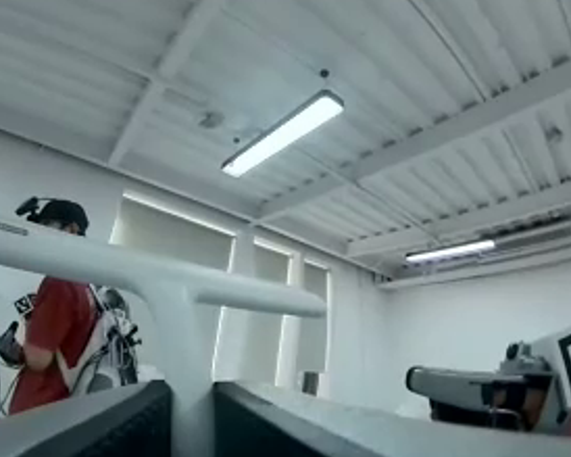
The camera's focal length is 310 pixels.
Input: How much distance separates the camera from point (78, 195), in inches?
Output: 106.9in
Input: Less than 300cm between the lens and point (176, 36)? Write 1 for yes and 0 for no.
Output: 1
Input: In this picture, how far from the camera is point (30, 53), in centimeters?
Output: 165.1cm
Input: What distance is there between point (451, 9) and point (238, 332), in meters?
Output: 3.743m
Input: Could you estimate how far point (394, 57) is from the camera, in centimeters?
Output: 193.8cm
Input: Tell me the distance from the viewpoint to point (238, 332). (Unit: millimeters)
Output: 3860mm
